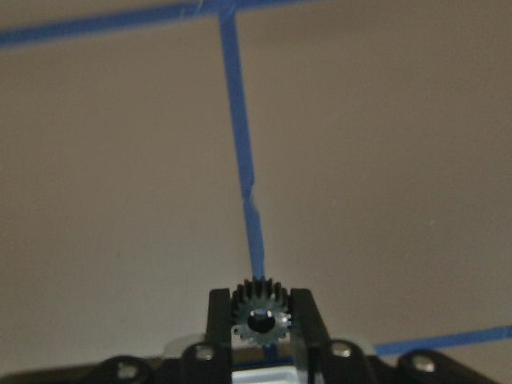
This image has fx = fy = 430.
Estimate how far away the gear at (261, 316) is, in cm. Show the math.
True span ~ 2.2 cm
Endpoints: (258, 279), (264, 345)
Span in the image = sqrt((264 - 258)**2 + (345 - 279)**2) = 66 px
Depth = focal length * true span / span in the image = 430 * 2.2 / 66 = 14.3 cm
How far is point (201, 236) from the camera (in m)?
0.286
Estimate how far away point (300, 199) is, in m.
0.277
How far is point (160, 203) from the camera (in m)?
0.281
